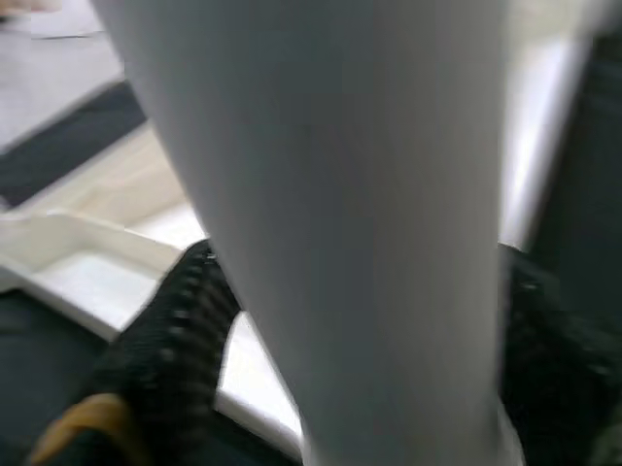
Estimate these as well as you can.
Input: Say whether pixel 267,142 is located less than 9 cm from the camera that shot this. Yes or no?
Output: Yes
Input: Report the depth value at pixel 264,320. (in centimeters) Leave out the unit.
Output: 6.1
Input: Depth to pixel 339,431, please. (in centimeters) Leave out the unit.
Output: 6.6
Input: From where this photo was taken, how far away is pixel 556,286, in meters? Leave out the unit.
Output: 0.064
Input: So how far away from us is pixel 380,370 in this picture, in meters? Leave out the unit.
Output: 0.057
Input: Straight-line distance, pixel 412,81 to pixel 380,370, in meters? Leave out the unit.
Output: 0.039
